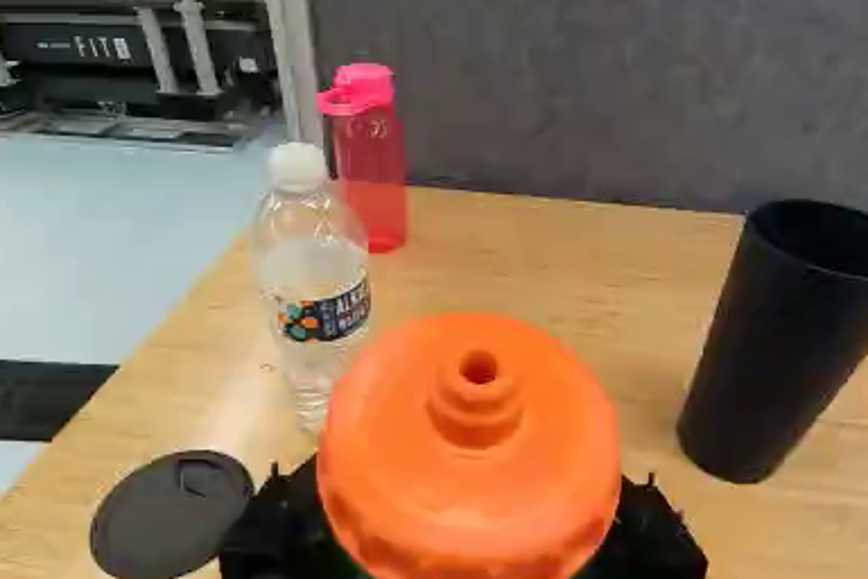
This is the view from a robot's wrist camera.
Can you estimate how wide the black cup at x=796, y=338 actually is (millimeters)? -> The real width of the black cup at x=796, y=338 is roughly 81 mm.
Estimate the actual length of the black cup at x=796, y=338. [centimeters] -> The actual length of the black cup at x=796, y=338 is close to 17.9 cm.
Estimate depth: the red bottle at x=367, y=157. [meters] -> The red bottle at x=367, y=157 sits 0.504 m from the camera.
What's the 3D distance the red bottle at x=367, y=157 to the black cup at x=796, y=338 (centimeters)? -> The red bottle at x=367, y=157 and the black cup at x=796, y=338 sit about 38.8 cm from each other.
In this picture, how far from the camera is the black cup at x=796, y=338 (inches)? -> From the viewpoint of this photo, the black cup at x=796, y=338 is 10.8 in away.
